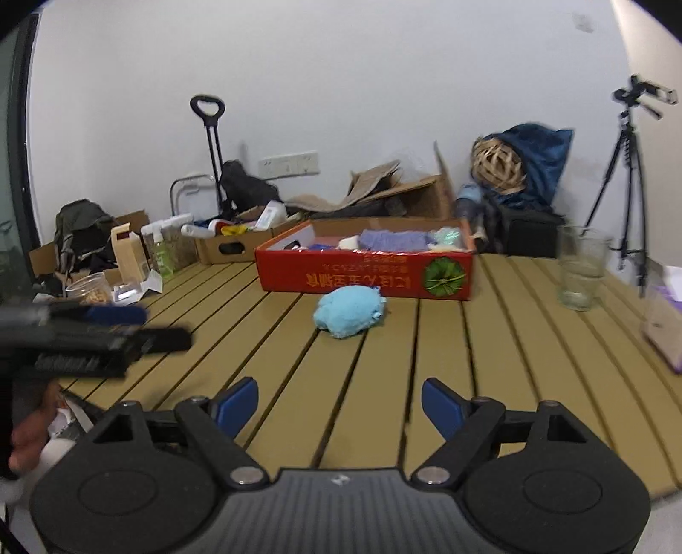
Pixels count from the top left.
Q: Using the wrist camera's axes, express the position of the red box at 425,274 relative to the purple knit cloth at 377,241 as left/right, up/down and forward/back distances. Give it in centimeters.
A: 5.0 cm to the right / 6.9 cm down / 12.1 cm back
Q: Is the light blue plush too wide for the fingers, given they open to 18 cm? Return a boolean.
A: false
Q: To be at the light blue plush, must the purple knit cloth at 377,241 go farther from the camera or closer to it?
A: closer
